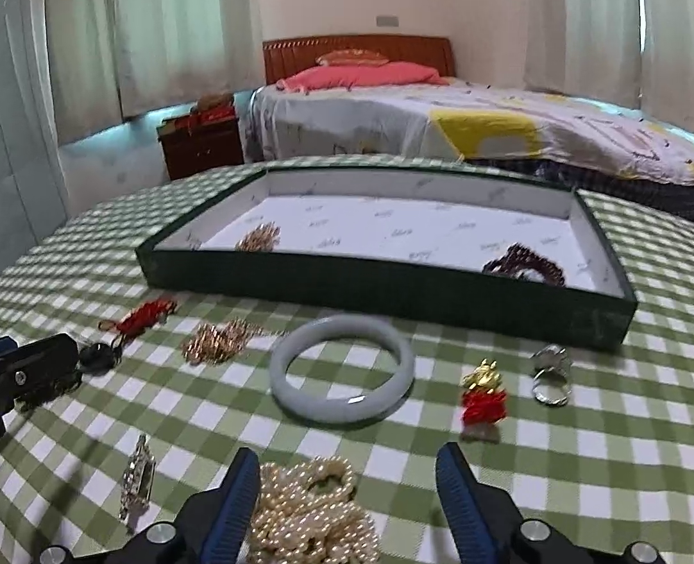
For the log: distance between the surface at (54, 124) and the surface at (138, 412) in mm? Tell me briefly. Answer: approx 2730mm
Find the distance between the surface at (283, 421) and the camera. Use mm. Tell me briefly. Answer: 164mm or so.
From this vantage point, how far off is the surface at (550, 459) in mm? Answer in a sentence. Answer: It's 132mm away.
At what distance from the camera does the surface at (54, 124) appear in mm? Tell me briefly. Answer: Somewhere near 1890mm.
